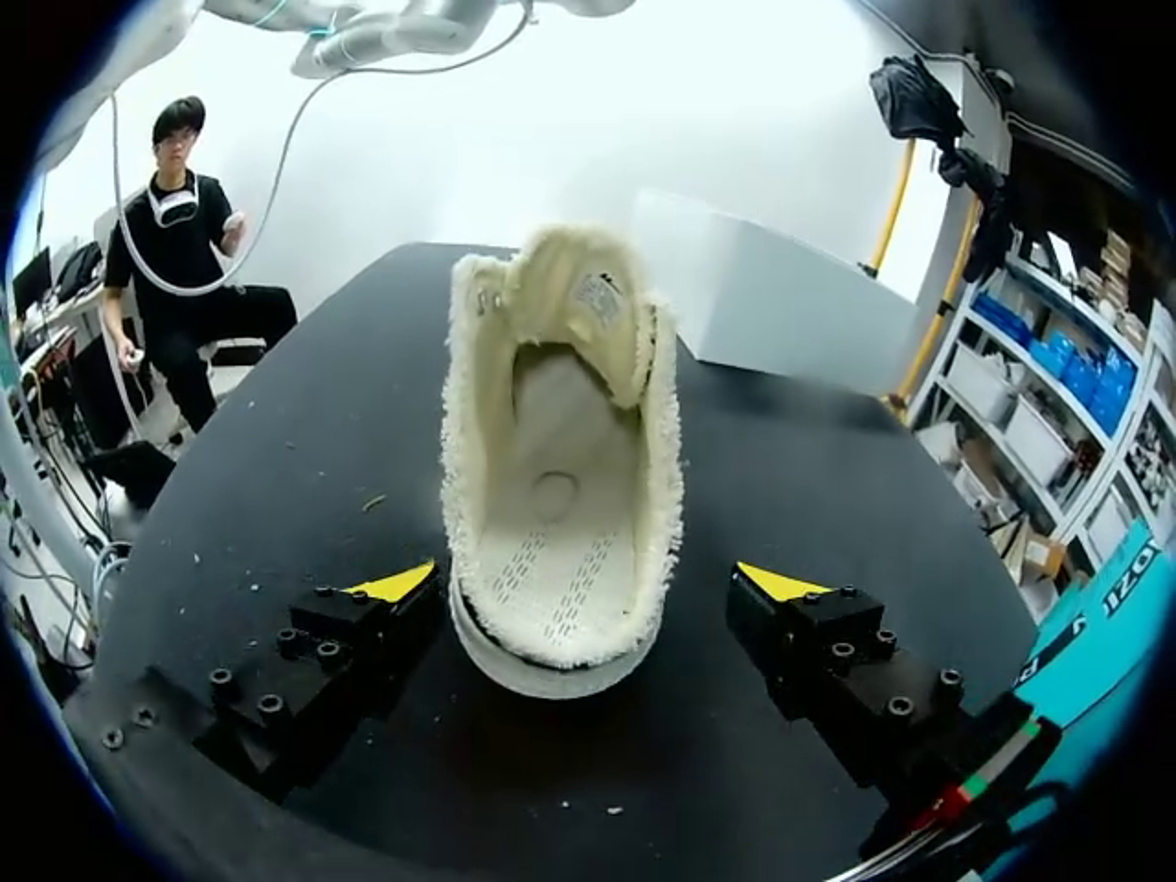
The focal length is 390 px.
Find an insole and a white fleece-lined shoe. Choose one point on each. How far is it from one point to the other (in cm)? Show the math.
Insole: pixel (557, 541), depth ≈ 15.2 cm
White fleece-lined shoe: pixel (561, 491), depth ≈ 17.5 cm
Difference in the image plane ≈ 1.7 cm
Depth difference = 17.5 - 15.2 = 2.3 cm
Distance = sqrt(difference in the image plane^2 + depth difference^2) = sqrt(1.7^2 + 2.3^2) = 2.9 cm
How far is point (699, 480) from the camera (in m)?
0.217
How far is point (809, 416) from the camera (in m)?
0.315
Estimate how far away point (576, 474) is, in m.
0.185
